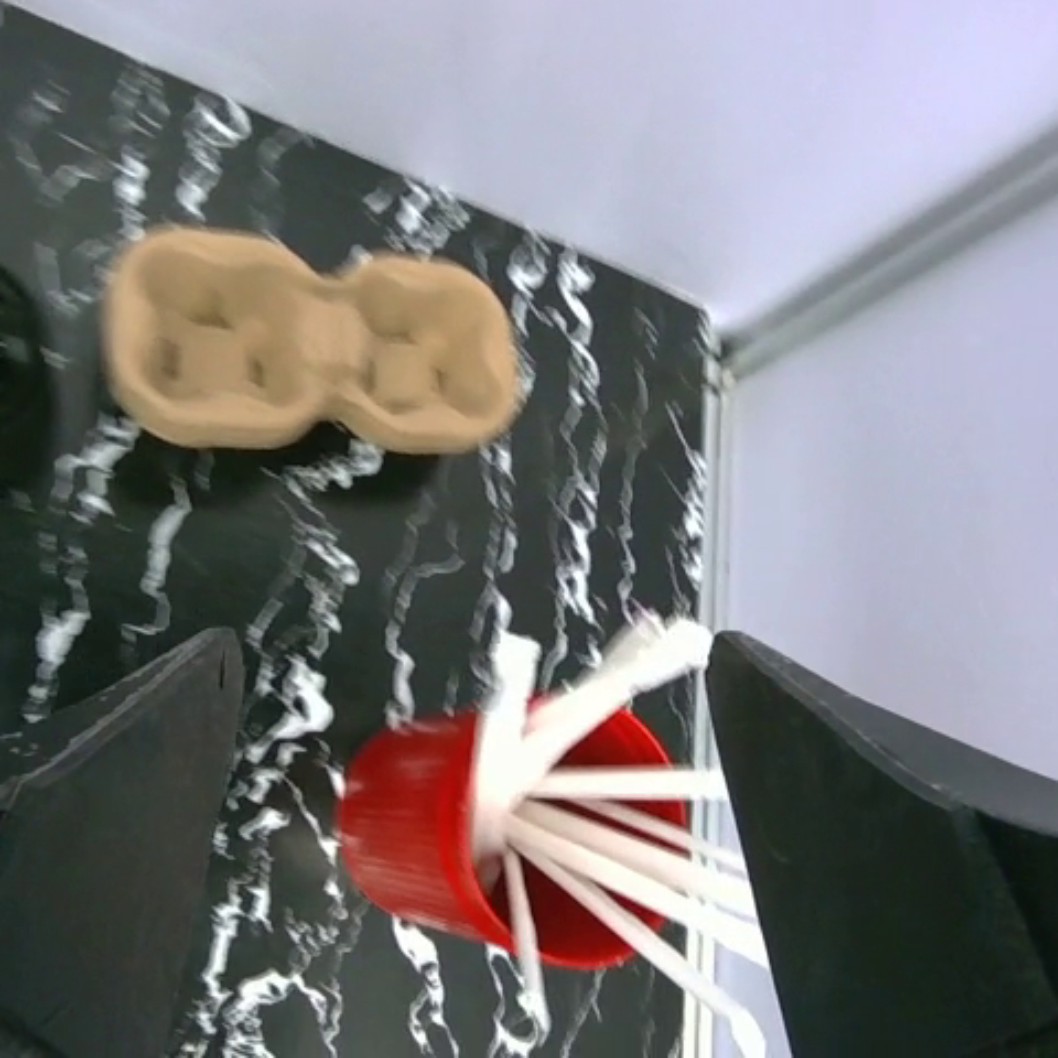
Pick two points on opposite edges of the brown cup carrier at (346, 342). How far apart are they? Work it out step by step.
Real span ~ 22.0 cm
Opposite edges: (103, 334), (515, 349)
Span in pixels = sqrt((515 - 103)**2 + (349 - 334)**2) = 412 px
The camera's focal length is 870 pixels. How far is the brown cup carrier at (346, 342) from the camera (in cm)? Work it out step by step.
Distance from the camera = focal length * real span / span in pixels = 870 * 22.0 / 412 = 46.5 cm
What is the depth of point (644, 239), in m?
0.615
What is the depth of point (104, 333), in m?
0.462
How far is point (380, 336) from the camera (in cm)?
50.1
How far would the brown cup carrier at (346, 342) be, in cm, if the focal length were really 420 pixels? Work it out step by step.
Distance from the camera = focal length * real span / span in pixels = 420 * 22.0 / 412 = 22.4 cm
